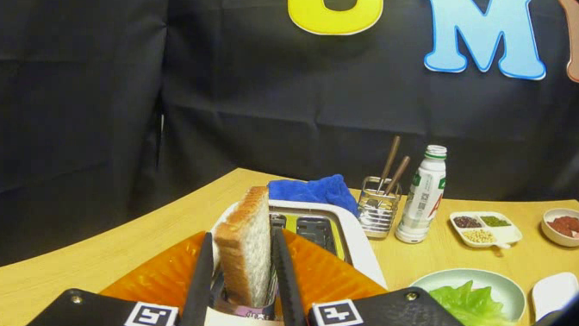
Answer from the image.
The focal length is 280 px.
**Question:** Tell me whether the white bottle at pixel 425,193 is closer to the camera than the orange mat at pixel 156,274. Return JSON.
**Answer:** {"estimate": false}

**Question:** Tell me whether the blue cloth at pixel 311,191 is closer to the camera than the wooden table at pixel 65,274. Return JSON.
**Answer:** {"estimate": false}

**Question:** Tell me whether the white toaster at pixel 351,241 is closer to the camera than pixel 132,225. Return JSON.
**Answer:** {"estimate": true}

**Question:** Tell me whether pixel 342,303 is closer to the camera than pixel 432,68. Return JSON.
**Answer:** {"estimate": true}

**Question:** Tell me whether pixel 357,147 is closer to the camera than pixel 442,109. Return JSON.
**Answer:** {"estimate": false}

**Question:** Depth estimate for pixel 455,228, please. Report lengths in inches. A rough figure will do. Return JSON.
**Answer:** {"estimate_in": 20}

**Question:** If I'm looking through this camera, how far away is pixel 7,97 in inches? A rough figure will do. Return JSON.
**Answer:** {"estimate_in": 16}

